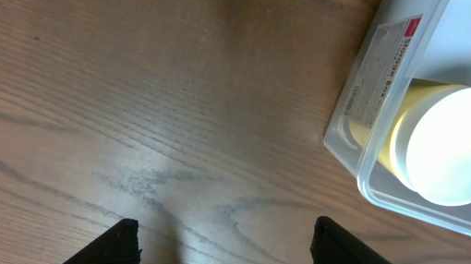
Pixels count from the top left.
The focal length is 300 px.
[request] left or right to line up w/ the container at pixel (413,28)?
A. left
B. right
[reply] B
[request] Along the gripper's pointing direction, how far is the fingertip plane from the container at pixel (413,28)?
A. 0.13 m
B. 0.03 m
C. 0.06 m
D. 0.28 m
[reply] A
[request] Homework: in the wrist camera image, how far above or below the gripper axis is the container at pixel (413,28)?
A. up 0.04 m
B. down 0.04 m
[reply] A
